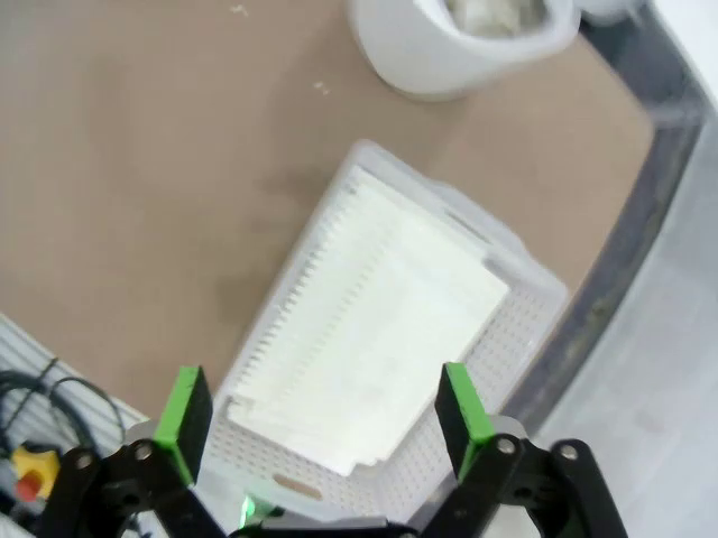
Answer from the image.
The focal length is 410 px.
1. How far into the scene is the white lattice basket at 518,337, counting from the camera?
341 millimetres
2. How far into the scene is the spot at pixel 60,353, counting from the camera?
324 millimetres
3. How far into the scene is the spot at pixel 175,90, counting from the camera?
298 millimetres
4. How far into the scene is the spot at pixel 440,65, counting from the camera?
248 millimetres
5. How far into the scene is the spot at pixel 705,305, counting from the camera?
1064 millimetres
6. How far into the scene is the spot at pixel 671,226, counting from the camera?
1368 millimetres
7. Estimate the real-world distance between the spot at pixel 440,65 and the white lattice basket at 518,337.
234 millimetres
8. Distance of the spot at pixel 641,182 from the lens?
1396 millimetres
